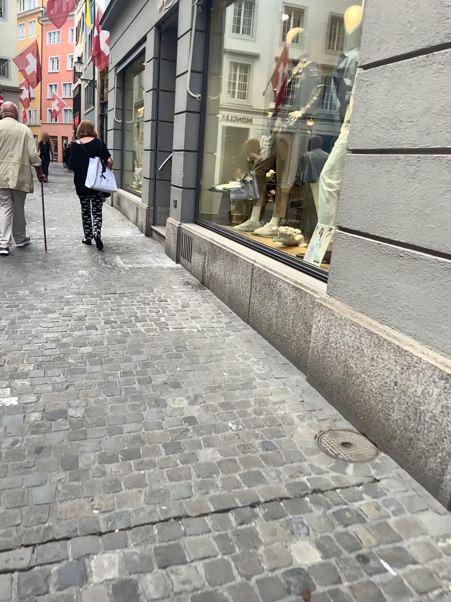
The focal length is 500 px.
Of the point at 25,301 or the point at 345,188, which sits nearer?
the point at 345,188

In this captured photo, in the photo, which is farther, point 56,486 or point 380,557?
point 56,486

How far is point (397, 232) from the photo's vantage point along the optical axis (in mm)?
2283

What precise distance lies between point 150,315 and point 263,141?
217cm

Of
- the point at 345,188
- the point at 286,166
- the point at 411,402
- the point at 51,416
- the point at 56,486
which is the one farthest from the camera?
the point at 286,166

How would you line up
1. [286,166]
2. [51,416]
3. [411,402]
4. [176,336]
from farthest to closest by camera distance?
[286,166] > [176,336] > [51,416] > [411,402]

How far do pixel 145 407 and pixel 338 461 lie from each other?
100cm

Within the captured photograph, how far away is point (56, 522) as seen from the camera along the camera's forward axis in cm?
176

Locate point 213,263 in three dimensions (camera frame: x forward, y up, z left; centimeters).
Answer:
(458, 28, 10)

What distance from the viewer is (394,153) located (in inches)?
89.5

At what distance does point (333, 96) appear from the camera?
3.98m

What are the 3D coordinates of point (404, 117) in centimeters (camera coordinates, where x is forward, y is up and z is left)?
(220, 78, -79)

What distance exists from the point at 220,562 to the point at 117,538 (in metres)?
0.37

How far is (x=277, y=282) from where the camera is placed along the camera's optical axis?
3455mm

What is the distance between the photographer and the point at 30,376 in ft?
9.36

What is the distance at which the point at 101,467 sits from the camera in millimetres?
2080

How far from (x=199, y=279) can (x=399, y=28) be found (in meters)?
3.09

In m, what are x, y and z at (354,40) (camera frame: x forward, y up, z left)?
(3.67, 1.87, -0.96)

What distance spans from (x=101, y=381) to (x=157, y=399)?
39 cm

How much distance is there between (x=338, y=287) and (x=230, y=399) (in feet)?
2.83

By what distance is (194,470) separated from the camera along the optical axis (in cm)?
211

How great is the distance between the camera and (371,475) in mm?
2152
